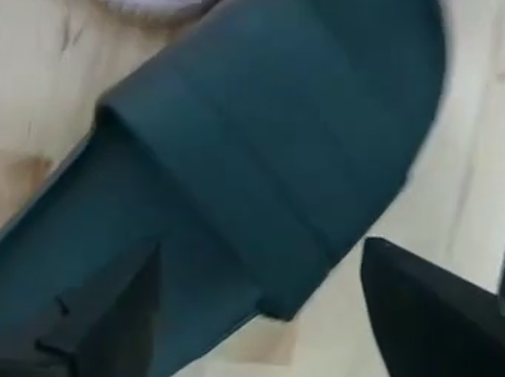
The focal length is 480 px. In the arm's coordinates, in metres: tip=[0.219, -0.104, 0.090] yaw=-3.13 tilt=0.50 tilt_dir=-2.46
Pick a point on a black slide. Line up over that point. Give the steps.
Black slide: at (240, 164)
Spot straight below the gripper: (179, 221)
Gap right in the picture ≈ 0.018 m
Gap up in the picture ≈ 0.021 m
Picture right, in the arm's axes = (cos(yaw), sin(yaw)) = (cos(-3.13), sin(-3.13)) = (-1.000, -0.012)
Picture up, in the arm's axes = (-sin(yaw), cos(yaw)) = (0.012, -1.000)
Move = gap right * picture right + gap up * picture up = 0.018 * (-1.000, -0.012) + 0.021 * (0.012, -1.000) = (-0.018, -0.021) m
New position = tip + move = (0.219, -0.104) + (-0.018, -0.021) = (0.201, -0.125) m
Distance to move = sqrt((-0.018)^2 + (-0.021)^2) = 0.028 m
Already lined up (within 0.02 m)? 0.028 >= 0.02, so no
